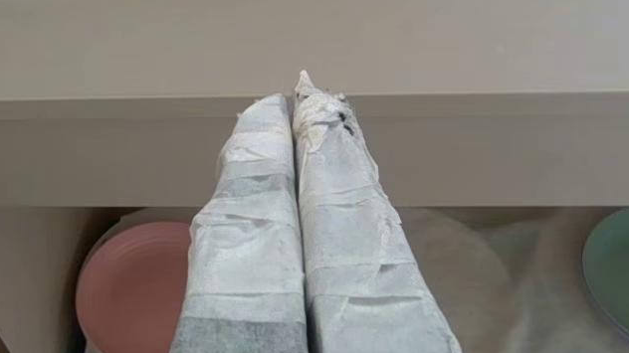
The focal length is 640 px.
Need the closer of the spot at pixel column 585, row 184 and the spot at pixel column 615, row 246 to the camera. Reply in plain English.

The spot at pixel column 585, row 184 is closer to the camera.

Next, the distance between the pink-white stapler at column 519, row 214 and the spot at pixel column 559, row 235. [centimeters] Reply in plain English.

This photo doesn't show any pink-white stapler.

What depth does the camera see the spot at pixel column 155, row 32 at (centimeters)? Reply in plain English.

The depth is 38.5 centimeters.

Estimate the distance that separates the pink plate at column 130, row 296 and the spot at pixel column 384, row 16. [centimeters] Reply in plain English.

About 49.2 centimeters apart.

